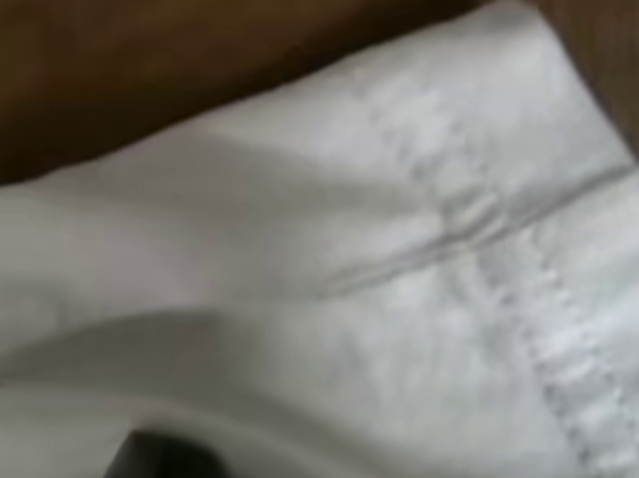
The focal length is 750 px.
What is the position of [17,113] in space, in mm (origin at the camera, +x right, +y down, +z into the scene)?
(-39, -16, 90)

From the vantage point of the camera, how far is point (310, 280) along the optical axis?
0.09 m

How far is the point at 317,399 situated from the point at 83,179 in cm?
4.0

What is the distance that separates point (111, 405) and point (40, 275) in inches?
0.77

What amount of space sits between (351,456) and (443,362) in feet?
0.05

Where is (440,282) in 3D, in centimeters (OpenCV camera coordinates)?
(1.3, 0.5, 9.1)

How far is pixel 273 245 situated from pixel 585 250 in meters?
0.04

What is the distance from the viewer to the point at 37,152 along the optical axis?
9.1cm

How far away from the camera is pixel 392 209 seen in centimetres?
9.0

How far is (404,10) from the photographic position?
89mm

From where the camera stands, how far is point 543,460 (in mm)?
93

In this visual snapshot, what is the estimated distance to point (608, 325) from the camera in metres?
0.09

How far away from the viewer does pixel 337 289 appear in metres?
0.09

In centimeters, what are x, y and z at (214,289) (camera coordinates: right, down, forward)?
(-1.3, 0.6, 9.2)

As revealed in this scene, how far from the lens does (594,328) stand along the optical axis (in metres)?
0.09

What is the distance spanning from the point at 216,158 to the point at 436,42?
0.094 ft

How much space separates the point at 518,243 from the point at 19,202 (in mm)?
61

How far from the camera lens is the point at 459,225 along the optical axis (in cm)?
9.1
